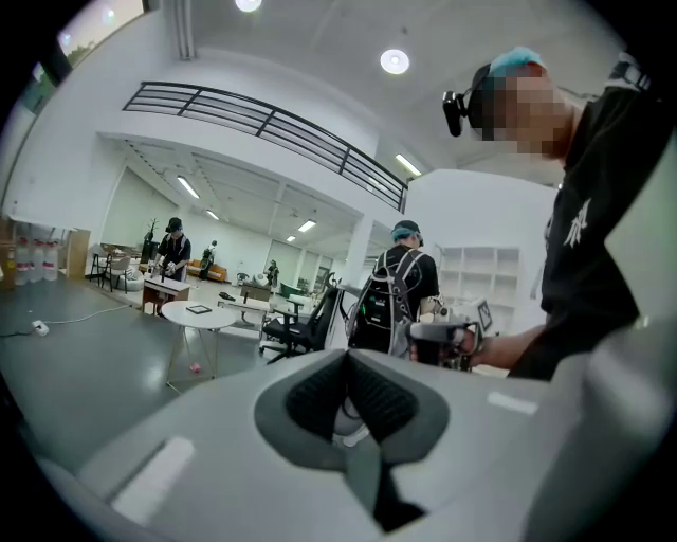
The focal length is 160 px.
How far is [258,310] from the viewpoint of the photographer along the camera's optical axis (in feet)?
6.751

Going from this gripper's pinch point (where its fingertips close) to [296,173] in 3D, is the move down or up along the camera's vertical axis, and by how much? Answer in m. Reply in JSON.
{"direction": "up", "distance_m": 1.511}

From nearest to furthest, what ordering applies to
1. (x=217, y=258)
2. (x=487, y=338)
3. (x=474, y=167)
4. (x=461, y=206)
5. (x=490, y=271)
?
(x=487, y=338)
(x=490, y=271)
(x=461, y=206)
(x=474, y=167)
(x=217, y=258)

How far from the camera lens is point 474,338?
21.3 centimetres

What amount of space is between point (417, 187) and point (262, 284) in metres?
4.590

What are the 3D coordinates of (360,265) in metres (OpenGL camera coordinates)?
(0.293, 0.085, -2.784)

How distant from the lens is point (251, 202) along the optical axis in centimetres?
382.9

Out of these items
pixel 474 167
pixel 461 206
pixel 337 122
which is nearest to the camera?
pixel 461 206

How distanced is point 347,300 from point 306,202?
2556mm

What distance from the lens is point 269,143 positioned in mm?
1876

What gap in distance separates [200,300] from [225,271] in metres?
2.960

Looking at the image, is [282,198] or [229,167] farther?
[282,198]

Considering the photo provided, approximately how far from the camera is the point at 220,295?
182.3 cm

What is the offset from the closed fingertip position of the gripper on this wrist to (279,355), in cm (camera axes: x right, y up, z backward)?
(-76.6, -96.2, -158.7)

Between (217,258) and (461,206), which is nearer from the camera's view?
(461,206)

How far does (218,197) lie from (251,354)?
4.550m

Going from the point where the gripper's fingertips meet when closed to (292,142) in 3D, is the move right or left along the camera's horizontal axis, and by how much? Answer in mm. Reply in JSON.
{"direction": "left", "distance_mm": 867}

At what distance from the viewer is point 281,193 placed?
9.064ft

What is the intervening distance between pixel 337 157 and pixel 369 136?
4.306 feet

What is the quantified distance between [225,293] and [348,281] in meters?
1.896

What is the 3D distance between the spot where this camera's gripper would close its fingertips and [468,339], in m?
0.234

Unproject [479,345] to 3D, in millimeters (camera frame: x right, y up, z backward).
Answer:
(238, -132, -213)

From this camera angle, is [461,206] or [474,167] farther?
[474,167]

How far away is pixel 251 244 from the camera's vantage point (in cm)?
635.8

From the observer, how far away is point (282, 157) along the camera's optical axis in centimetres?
200.5

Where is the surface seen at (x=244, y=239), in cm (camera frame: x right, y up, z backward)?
(-425.6, 130.8, -620.3)

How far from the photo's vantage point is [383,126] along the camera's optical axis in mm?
3047
